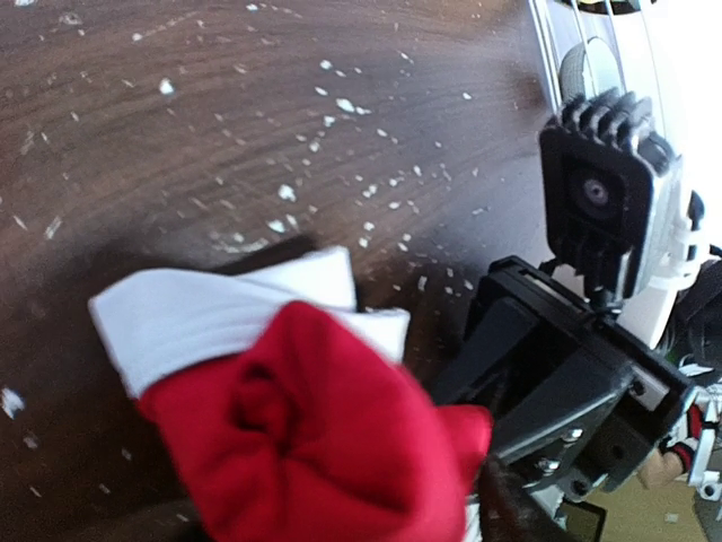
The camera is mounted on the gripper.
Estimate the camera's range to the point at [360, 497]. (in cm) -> 6.8 cm.
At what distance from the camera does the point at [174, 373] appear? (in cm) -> 7.0 cm.
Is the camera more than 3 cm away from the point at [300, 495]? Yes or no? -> Yes.
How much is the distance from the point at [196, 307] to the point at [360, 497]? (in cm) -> 5.1 cm.
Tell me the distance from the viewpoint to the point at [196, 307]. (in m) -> 0.074 m.
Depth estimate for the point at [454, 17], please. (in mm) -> 178 mm.
